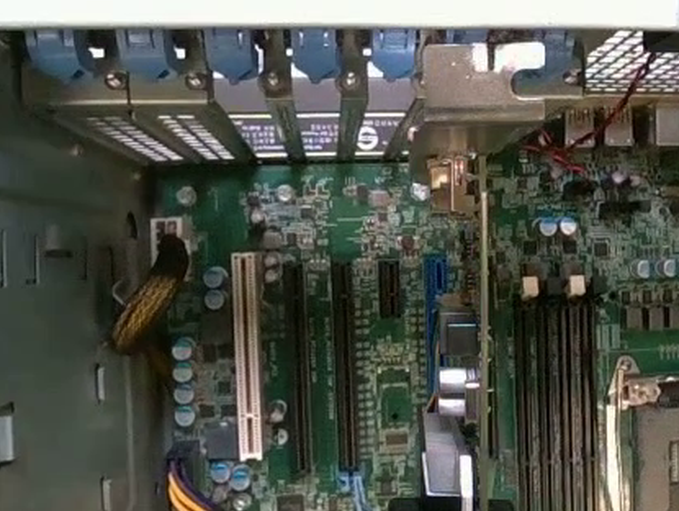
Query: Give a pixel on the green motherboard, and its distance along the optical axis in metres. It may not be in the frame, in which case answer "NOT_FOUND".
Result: (663, 238), 0.287 meters
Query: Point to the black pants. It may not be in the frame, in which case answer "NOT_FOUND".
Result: NOT_FOUND
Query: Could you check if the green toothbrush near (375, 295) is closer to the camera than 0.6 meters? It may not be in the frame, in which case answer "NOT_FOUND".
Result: NOT_FOUND
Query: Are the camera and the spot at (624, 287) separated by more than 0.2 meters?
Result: Yes
